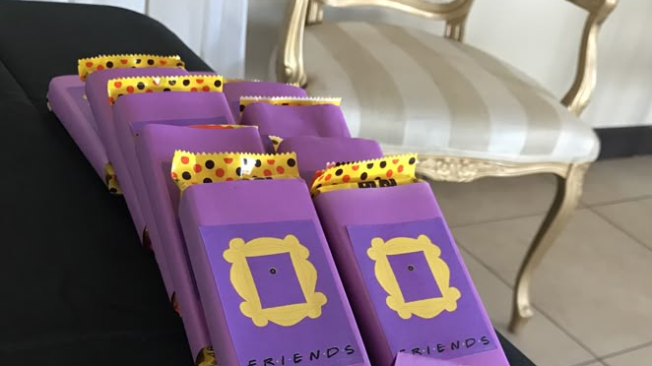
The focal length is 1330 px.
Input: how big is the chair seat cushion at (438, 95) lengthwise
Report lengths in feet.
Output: 1.8 feet
